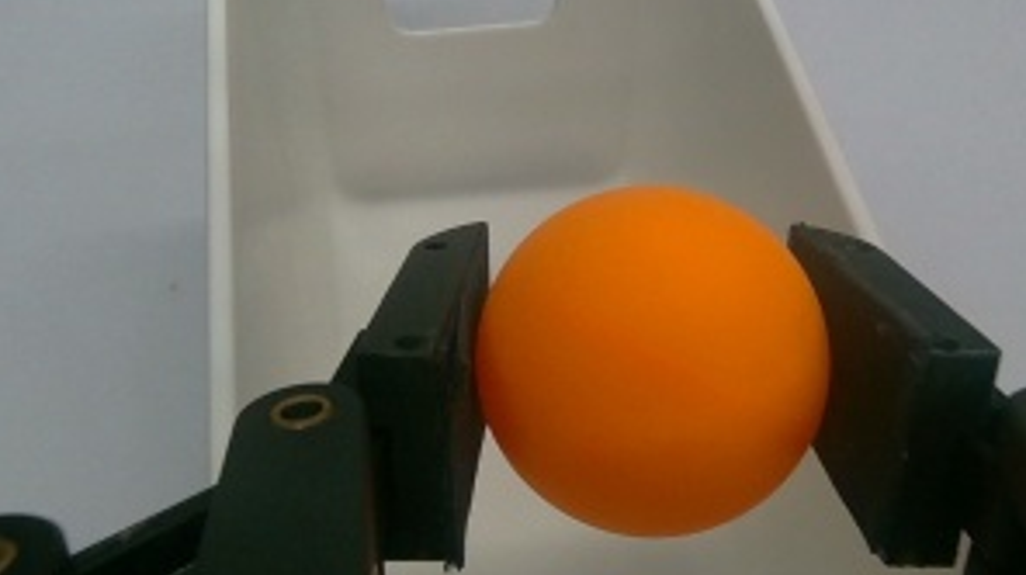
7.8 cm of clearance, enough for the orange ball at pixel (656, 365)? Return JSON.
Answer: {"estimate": true}
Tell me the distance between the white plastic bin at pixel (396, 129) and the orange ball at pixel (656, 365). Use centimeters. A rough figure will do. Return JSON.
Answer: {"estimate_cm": 15}
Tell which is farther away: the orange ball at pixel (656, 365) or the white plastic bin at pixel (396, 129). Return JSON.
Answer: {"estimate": "white plastic bin"}
